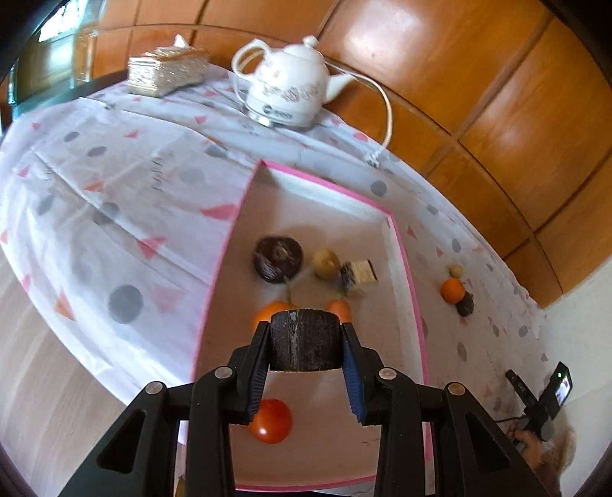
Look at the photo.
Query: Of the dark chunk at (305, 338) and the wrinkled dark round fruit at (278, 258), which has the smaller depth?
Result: The dark chunk
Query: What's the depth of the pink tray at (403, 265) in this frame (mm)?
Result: 251 mm
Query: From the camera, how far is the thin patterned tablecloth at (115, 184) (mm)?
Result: 184 mm
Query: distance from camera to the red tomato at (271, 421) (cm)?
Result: 11.8 cm
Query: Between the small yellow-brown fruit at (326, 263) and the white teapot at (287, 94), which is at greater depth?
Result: The white teapot
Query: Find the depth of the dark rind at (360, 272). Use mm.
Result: 208 mm
